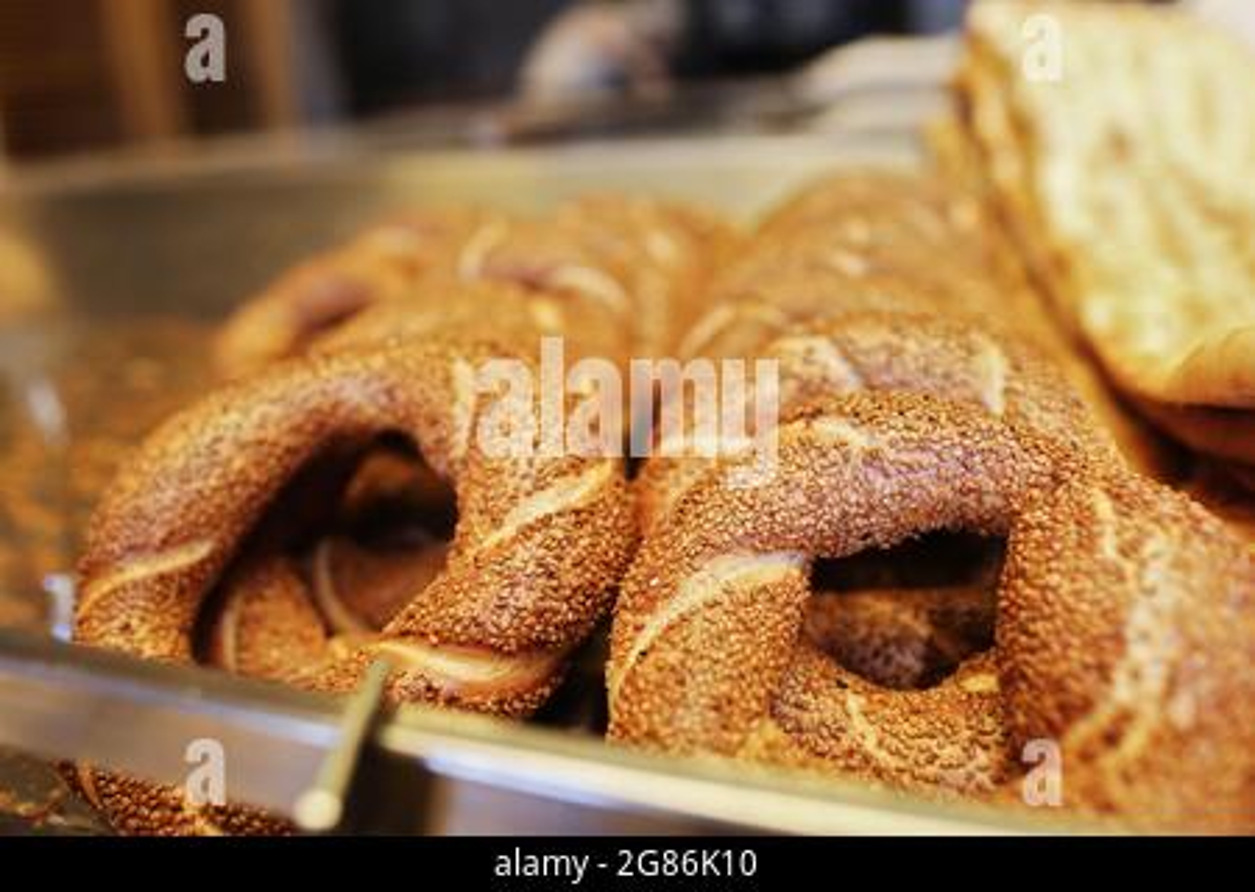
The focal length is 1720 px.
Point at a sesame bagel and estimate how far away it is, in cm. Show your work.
Position in the image: (283, 430)
Endpoints: (99, 508), (628, 547)
Size in pixels = sqrt((628 - 99)^2 + (547 - 508)^2) = 530 px
Physical size ≈ 13.0 cm
Depth = focal length * physical size / size in pixels = 1720 * 13.0 / 530 = 42.2 cm
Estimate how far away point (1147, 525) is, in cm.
35.5
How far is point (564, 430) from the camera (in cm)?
41.3
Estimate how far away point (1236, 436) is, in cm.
43.5
